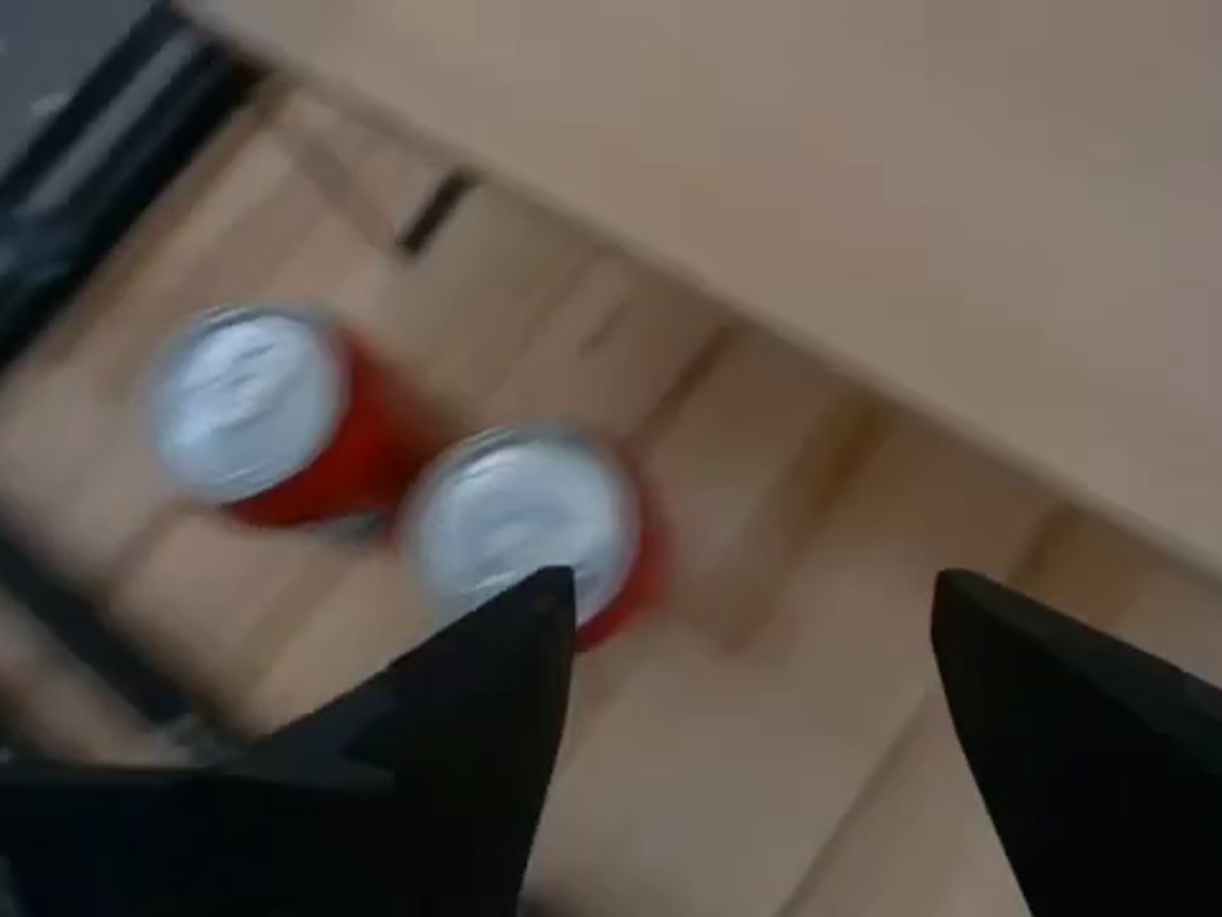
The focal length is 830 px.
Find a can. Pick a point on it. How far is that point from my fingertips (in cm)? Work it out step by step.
Where the fingertips would meet: pixel (761, 610), depth ~ 11.0 cm
Can: pixel (291, 436), depth ~ 21.4 cm
Forward = object depth - fingertip depth = 21.4 - 11.0 = 10.4 cm
Right of the fingertips ~ -11.3 cm
Down from the fingertips ~ -2.7 cm
Straight-line distance = sqrt(forward**2 + right**2 + down**2) = sqrt(10.4**2 + (-11.3)**2 + (-2.7)**2) = 15.6 cm
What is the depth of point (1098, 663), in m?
0.076
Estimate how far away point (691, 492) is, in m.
0.327
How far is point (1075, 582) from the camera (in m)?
0.311
